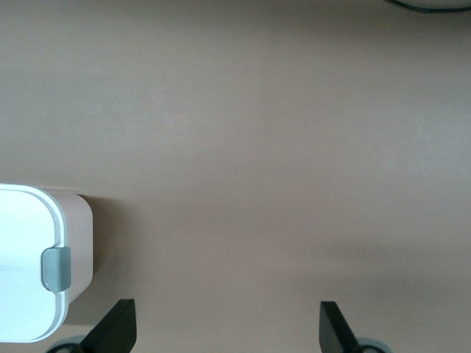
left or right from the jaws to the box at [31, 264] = Left
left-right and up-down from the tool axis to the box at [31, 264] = Left 31 cm; down 7 cm
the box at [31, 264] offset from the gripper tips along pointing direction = 28 cm
